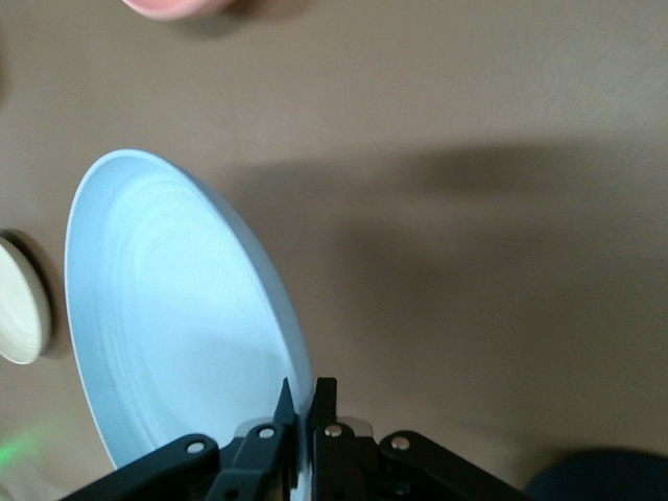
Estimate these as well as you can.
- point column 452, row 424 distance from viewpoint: 301 millimetres
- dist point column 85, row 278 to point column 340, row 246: 169 millimetres
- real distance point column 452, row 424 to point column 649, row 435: 119 millimetres
